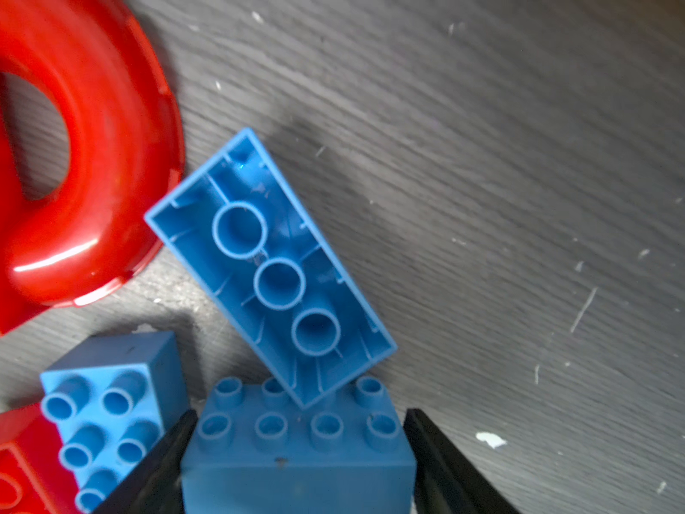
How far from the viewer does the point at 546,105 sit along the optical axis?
94mm

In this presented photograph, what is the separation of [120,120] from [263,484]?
9.3 centimetres

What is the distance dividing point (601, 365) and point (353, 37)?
138mm

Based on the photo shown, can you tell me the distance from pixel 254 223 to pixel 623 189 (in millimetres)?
116

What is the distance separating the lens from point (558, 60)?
0.091 meters

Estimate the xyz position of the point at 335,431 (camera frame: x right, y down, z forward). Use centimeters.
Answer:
(-0.3, 4.7, 8.2)

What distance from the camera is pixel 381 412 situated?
0.085 metres

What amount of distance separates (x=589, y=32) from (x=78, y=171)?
0.143 meters

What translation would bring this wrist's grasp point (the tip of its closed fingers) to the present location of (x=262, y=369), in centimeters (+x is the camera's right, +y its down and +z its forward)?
(-1.6, -1.3, 0.9)

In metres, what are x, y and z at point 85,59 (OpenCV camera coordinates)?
(-0.060, -0.043, 0.060)

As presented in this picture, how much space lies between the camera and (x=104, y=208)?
0.069 metres

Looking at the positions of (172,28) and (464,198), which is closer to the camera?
(172,28)

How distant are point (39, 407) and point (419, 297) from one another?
0.133 metres

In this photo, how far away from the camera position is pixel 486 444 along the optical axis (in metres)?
0.124

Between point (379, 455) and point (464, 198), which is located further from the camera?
point (464, 198)

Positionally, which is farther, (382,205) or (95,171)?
(382,205)

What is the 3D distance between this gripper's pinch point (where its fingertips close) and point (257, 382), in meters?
0.022

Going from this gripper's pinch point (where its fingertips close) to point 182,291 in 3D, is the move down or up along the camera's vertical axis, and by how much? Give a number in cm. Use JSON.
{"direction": "up", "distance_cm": 4.0}

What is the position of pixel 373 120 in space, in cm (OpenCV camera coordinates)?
(0.8, -3.8, 8.7)

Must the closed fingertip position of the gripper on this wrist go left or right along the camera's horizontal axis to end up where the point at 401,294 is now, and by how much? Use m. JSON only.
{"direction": "right", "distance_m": 0.033}

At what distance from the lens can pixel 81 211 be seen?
0.221ft

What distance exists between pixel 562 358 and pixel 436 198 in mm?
77

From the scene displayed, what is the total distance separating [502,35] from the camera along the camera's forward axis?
87 millimetres

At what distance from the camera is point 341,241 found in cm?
9.5

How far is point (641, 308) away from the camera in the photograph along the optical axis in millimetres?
117
